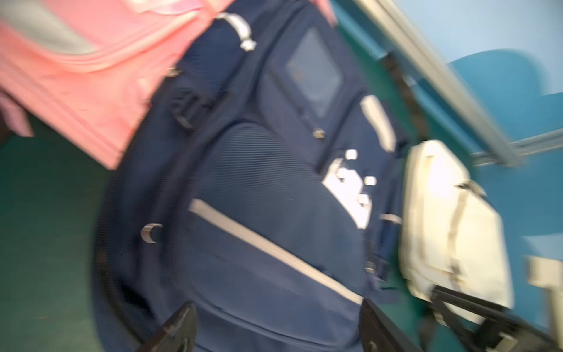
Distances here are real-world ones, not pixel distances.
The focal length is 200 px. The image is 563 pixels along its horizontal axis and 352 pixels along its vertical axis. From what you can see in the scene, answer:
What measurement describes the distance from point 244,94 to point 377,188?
24.6 centimetres

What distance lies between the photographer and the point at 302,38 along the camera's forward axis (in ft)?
0.76

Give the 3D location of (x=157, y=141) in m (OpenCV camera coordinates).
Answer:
(-0.095, -0.029, 0.153)

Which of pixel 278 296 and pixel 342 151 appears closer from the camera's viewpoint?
pixel 278 296

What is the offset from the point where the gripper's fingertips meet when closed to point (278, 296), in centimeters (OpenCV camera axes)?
(0.0, 4.6, 8.1)

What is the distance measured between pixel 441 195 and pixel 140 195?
55.1 cm

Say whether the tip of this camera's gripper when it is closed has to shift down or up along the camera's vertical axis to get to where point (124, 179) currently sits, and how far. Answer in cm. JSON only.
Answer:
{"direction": "up", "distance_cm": 5.2}

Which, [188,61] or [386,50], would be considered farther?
[386,50]

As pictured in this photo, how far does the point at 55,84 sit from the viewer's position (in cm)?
15.4

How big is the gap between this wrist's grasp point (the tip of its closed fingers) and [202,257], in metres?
0.08

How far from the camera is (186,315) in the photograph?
79mm

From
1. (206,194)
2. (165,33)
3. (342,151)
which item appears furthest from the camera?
(342,151)

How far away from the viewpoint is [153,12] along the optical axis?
192 millimetres

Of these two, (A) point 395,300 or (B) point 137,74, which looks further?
(A) point 395,300

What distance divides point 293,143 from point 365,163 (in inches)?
5.51

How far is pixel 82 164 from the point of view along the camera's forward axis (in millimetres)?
183

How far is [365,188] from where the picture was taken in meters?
0.30

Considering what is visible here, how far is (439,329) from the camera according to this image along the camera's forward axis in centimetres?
38.5

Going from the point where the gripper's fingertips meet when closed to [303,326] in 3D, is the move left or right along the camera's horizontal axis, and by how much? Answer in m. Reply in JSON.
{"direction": "right", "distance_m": 0.024}

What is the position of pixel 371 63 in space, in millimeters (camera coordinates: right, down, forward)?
(204, -243, 433)

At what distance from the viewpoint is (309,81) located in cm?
23.9

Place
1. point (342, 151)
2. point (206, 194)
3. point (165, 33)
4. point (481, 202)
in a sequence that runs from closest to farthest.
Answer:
point (206, 194), point (165, 33), point (342, 151), point (481, 202)

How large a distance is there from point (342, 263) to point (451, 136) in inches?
23.00

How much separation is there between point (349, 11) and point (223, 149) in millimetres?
411

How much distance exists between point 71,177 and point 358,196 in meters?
0.32

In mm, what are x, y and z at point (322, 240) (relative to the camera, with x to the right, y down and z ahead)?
(48, 61, 217)

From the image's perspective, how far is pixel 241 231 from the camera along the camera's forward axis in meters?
0.17
